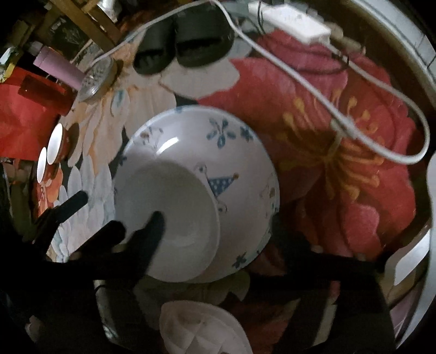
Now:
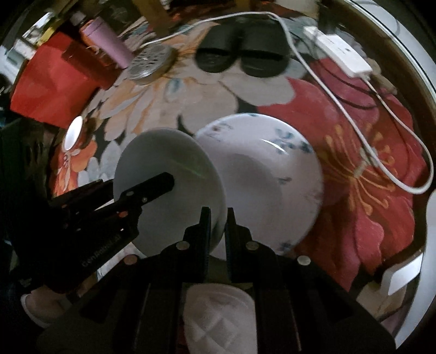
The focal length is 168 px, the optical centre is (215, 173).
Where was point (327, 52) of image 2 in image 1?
[276, 24]
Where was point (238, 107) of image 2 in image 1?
[176, 105]
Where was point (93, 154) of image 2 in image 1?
[61, 183]
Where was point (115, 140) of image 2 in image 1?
[75, 165]
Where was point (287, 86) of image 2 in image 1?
[230, 69]
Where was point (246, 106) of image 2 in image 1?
[185, 101]
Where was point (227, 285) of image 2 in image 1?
[195, 302]
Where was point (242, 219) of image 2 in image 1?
[192, 230]
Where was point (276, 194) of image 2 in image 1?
[224, 197]
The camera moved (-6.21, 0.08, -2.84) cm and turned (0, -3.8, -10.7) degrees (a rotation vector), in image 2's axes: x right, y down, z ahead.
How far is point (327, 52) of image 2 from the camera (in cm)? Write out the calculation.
Match in image 1: (276, 24)
Lens distortion: too large to triangulate
Depth by eye ~ 23.6 cm
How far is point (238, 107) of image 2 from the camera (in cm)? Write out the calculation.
Match in image 1: (176, 105)
Lens distortion: too large to triangulate
Depth by eye ~ 27.5 cm
